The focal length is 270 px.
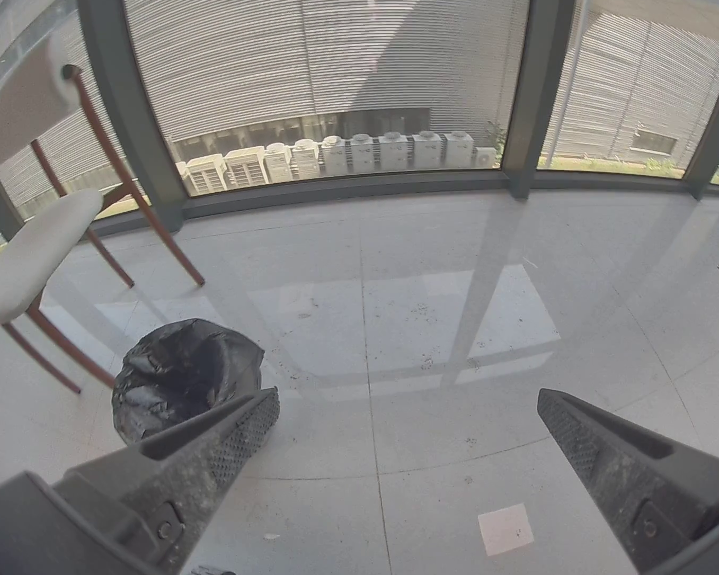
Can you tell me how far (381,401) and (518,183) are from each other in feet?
3.098

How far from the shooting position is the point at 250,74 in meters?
0.773

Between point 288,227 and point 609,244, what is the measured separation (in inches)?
48.27

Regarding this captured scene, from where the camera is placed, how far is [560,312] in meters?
0.643

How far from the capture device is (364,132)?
95.0 centimetres

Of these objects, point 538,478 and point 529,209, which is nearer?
point 538,478

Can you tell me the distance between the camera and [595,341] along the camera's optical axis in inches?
22.43

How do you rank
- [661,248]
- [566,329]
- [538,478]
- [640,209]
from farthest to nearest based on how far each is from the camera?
[640,209] > [661,248] > [566,329] > [538,478]

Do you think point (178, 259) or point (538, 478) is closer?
point (538, 478)

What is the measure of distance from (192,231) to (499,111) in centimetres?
133.3

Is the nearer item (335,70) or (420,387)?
(420,387)

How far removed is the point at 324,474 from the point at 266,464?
0.126 m

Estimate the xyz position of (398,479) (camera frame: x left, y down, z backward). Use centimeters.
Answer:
(-6.2, 37.9, -48.3)

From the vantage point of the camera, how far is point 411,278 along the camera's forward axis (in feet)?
2.596

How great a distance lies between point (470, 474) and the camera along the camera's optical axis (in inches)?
18.22

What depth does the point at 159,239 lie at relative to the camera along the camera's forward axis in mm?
1060

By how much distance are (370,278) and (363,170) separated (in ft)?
1.717

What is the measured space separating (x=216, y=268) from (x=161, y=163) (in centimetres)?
51.8

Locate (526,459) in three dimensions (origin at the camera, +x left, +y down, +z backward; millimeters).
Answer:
(-326, 367, -452)

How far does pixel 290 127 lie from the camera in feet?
3.049

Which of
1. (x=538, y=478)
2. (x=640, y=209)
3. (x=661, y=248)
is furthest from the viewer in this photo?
(x=640, y=209)

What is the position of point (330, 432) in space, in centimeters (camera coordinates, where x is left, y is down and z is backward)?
(6.9, 30.7, -56.1)

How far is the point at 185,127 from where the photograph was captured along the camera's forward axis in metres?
0.899
